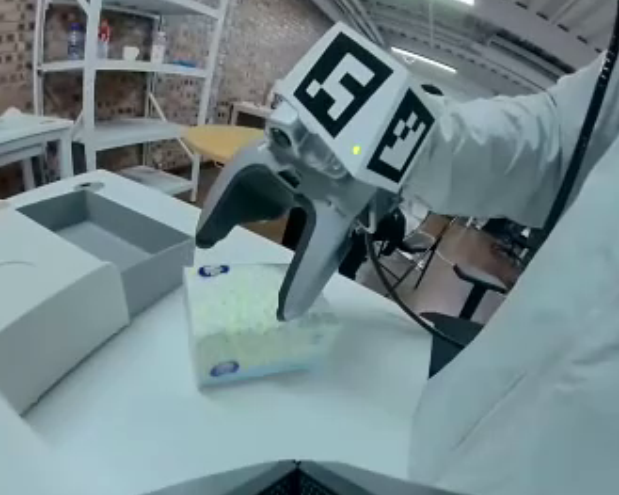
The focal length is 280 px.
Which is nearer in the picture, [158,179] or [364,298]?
[364,298]

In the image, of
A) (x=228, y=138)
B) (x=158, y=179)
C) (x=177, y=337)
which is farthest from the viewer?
(x=158, y=179)

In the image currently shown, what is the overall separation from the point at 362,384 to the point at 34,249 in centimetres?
36.8

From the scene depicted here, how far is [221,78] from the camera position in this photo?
3252mm

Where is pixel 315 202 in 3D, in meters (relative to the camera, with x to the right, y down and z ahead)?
(0.004, -0.031, 0.200)

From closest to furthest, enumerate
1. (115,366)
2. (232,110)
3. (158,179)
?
1. (115,366)
2. (158,179)
3. (232,110)

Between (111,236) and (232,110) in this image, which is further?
(232,110)

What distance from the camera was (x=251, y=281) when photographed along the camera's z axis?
0.811 ft

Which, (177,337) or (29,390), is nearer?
(29,390)

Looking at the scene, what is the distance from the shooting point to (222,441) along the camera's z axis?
0.182m

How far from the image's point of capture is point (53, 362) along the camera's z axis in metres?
0.169

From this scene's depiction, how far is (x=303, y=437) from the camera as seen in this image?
0.204 meters

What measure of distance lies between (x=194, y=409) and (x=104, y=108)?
2540 millimetres

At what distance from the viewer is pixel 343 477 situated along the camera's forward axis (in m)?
0.074

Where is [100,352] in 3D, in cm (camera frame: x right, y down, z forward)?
(-20.0, 9.0, 21.5)

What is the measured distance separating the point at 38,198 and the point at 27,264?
377 millimetres

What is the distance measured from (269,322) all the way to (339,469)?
0.144m

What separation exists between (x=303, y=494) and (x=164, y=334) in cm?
23.7

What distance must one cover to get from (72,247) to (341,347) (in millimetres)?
311

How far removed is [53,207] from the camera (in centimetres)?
33.8

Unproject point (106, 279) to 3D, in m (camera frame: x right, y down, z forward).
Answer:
(-0.179, 0.019, 0.217)

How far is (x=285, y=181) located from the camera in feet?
0.742

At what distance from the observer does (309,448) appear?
196 millimetres
